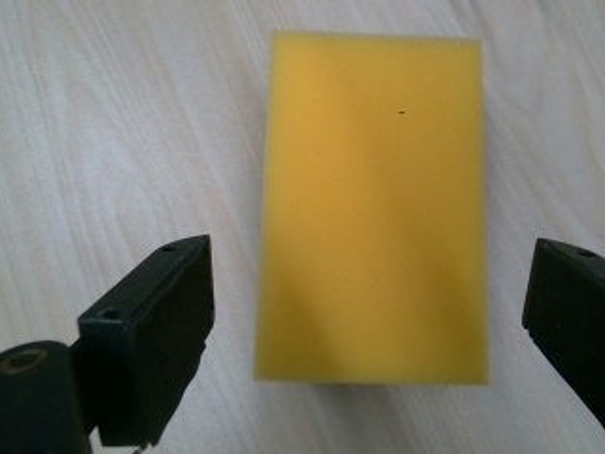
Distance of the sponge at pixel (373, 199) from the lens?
12.6 cm
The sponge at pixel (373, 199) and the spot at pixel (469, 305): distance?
4.3 cm
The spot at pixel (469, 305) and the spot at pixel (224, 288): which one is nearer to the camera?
the spot at pixel (469, 305)
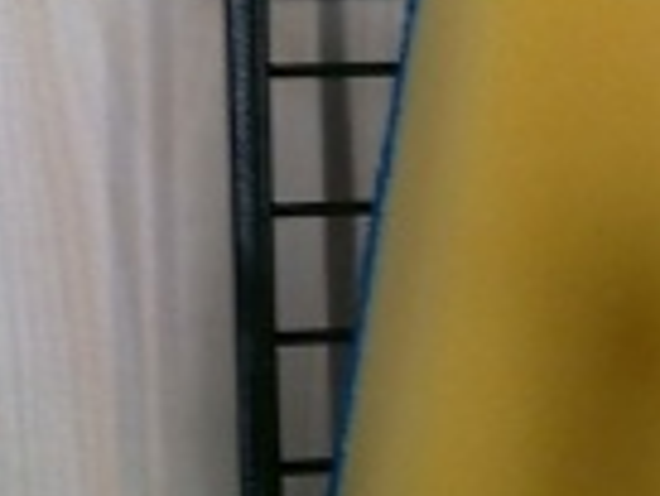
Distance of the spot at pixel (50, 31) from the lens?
16.6 cm
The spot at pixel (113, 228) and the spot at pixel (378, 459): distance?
7.5 cm
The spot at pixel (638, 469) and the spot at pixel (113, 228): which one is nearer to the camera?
the spot at pixel (638, 469)
